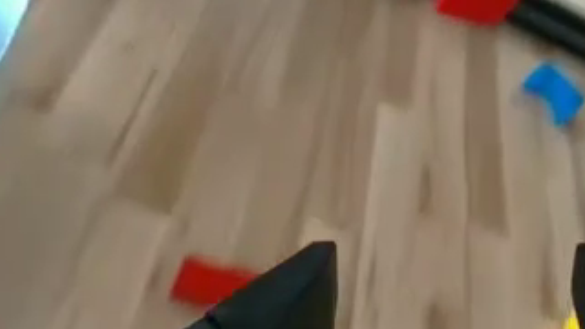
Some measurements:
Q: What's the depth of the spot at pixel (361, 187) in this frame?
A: The depth is 47cm.
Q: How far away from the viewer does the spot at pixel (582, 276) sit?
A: About 10cm.
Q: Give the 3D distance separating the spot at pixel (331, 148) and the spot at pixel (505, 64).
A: They're about 27cm apart.
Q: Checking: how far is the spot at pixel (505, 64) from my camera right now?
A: The camera is 63cm from the spot at pixel (505, 64).
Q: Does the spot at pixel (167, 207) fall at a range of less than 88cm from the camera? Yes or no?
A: yes
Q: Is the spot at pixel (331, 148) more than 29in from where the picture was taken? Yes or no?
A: no
